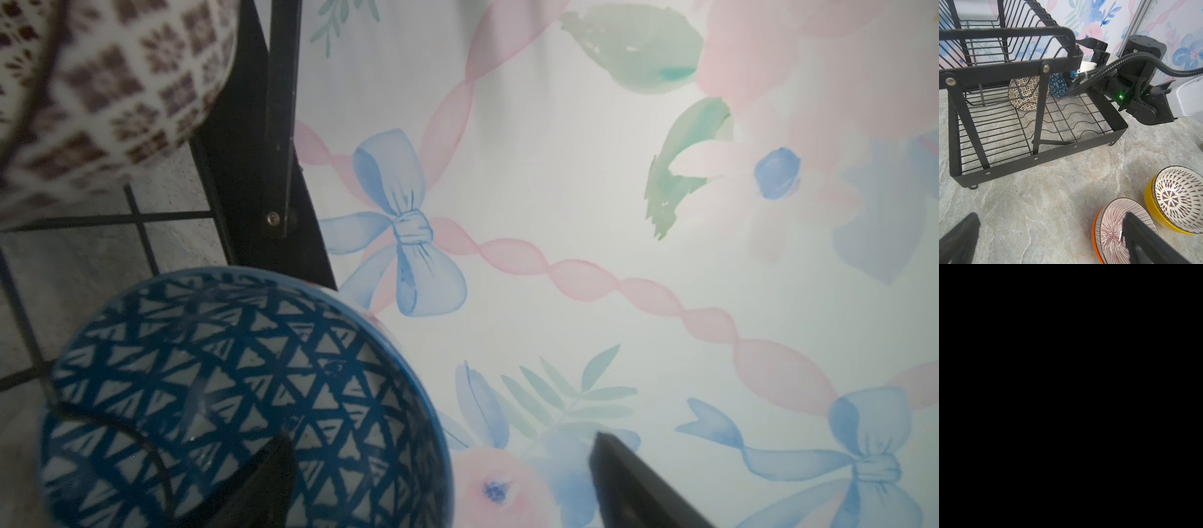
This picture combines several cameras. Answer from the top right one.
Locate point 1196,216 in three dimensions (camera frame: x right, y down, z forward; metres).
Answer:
(0.246, 0.157, 0.329)

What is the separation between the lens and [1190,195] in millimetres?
353

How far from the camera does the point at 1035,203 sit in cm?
30.5

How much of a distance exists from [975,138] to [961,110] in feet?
0.176

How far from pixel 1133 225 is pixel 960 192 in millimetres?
330

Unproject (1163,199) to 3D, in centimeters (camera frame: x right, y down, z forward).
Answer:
(19.8, 14.0, 35.3)

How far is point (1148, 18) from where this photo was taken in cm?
71.1

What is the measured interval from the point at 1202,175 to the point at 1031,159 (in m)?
0.485

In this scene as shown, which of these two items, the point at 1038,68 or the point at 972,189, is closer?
the point at 1038,68

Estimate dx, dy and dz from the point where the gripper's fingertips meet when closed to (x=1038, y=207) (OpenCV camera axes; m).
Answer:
(-0.057, 0.096, 0.210)

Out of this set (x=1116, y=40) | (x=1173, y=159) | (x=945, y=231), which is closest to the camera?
(x=945, y=231)

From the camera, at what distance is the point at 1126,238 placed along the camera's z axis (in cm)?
9.4

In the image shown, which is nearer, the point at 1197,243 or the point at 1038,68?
the point at 1038,68

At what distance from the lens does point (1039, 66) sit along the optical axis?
165mm

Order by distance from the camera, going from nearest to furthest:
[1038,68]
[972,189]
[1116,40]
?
[1038,68] → [972,189] → [1116,40]

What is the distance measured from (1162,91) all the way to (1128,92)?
0.060 metres

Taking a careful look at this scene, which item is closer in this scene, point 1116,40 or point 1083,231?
point 1083,231

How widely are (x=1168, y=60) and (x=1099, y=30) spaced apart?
31.6cm

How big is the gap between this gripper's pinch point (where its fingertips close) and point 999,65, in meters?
0.139

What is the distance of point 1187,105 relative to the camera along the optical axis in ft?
0.920

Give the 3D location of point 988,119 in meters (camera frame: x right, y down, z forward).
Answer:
(-0.233, -0.031, 0.385)

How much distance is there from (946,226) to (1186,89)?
0.475 m

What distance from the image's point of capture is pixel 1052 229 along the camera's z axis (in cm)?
28.7

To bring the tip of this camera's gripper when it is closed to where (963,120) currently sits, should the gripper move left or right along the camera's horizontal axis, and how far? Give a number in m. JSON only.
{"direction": "left", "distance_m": 0.115}

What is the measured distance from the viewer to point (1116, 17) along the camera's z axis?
670 mm

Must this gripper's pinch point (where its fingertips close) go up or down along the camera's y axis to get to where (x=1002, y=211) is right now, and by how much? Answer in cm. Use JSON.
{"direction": "down", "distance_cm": 9.7}

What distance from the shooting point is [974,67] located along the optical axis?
13.1 cm
